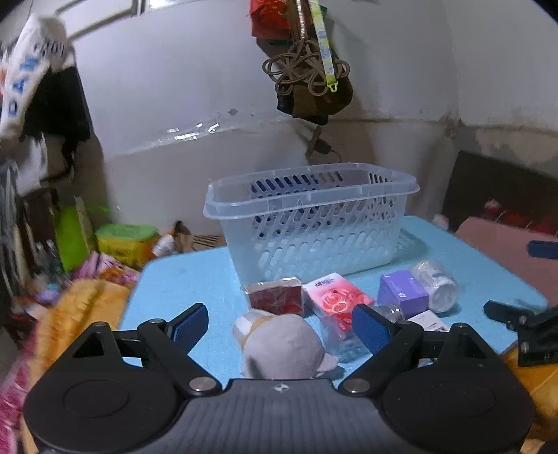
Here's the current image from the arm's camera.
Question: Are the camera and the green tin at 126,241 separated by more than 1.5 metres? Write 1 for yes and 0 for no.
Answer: 0

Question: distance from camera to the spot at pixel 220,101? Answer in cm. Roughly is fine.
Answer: 91 centimetres.

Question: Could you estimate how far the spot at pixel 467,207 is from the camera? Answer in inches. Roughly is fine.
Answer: 40 inches.

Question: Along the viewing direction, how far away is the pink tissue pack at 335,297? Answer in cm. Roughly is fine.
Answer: 27 centimetres.

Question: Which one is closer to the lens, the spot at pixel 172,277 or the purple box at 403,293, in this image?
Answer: The purple box at 403,293.

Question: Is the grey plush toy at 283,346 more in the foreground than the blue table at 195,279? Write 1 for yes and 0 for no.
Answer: 1

